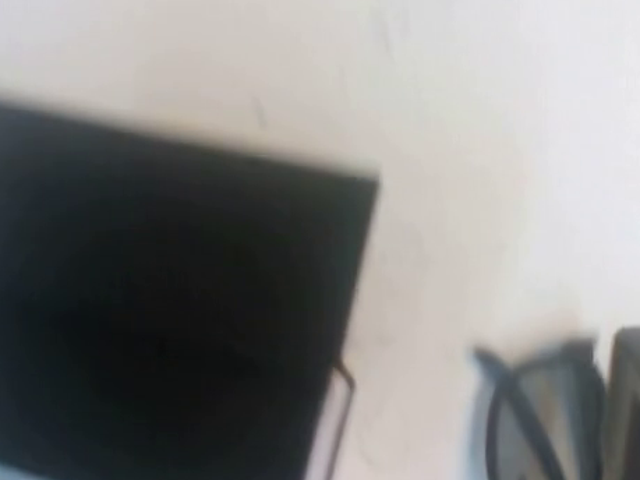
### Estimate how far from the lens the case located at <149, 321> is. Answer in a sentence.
That's 0.316m.

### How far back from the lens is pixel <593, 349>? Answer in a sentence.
Pixel <593, 349> sits about 0.311m away.

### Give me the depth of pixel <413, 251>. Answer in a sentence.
It's about 0.338m away.

